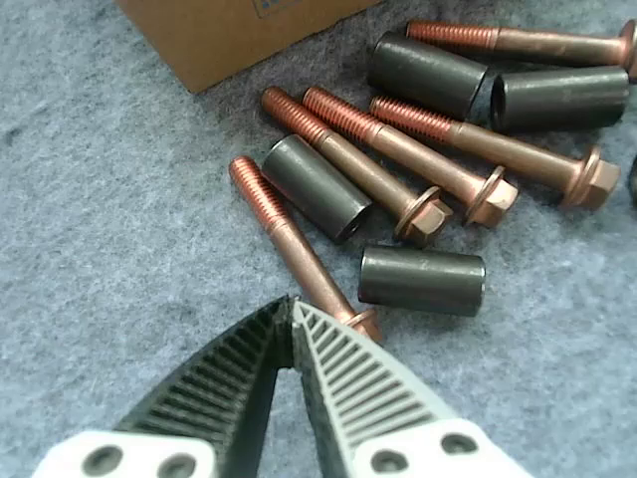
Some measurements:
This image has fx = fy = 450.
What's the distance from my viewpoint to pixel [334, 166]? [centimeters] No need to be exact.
14 cm

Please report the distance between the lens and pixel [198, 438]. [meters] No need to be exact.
0.08 m

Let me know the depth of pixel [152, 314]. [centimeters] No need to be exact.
15 cm

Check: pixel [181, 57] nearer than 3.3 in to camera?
No

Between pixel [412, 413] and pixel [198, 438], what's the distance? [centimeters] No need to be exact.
4 cm

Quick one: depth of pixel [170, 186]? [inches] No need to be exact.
6 in

